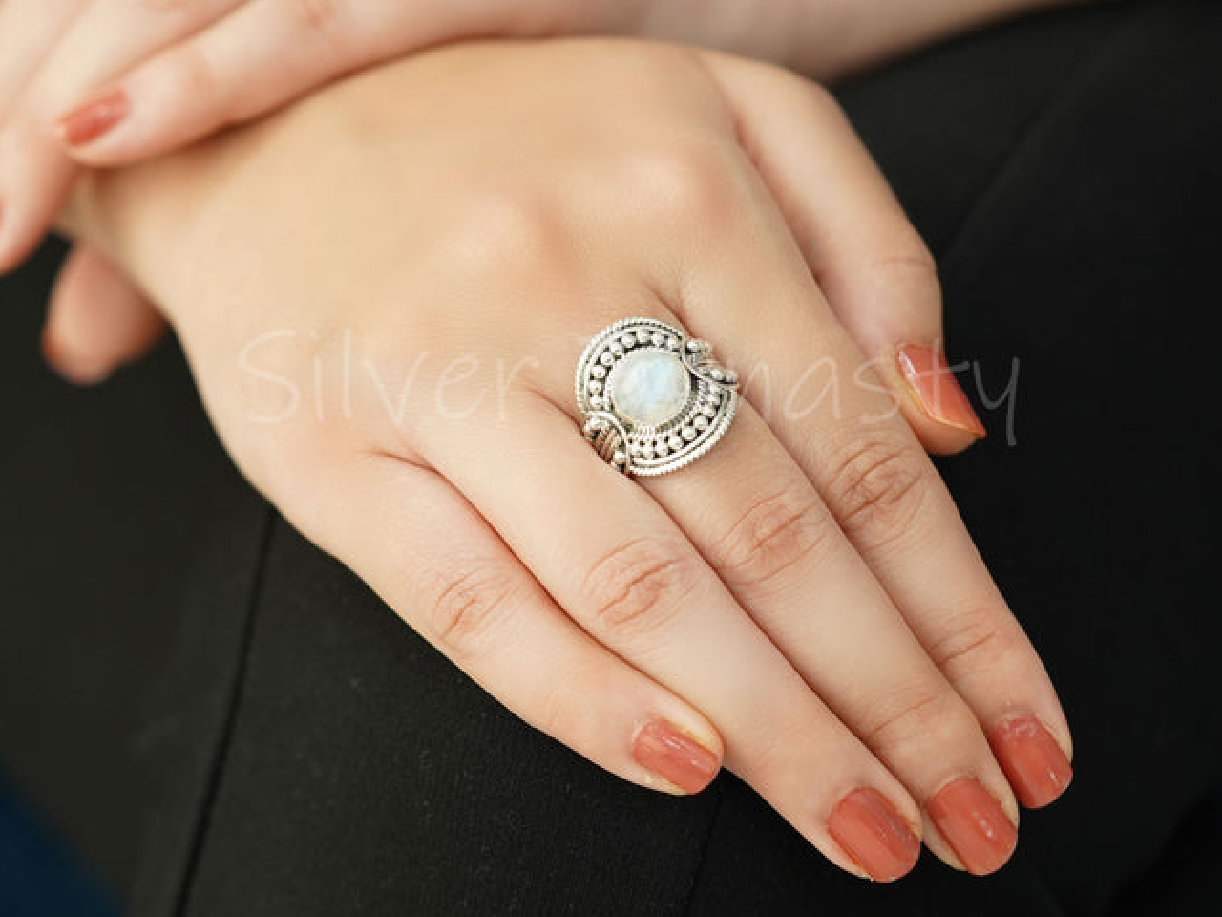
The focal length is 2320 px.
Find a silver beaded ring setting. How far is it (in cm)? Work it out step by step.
Pixel: (652, 396)
Opposite edges: (581, 356), (720, 434)
Span in the image = sqrt((720 - 581)**2 + (434 - 356)**2) = 159 px
Physical span ~ 2.0 cm
Distance from the camera = focal length * physical span / span in the image = 2320 * 2.0 / 159 = 29.2 cm
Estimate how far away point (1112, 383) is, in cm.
31.7
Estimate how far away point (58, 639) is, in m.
0.40
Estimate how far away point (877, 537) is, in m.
0.29
